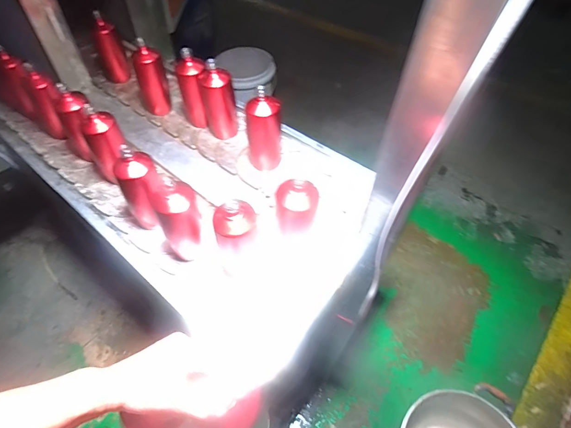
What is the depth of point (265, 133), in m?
0.829
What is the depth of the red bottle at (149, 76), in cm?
102.5
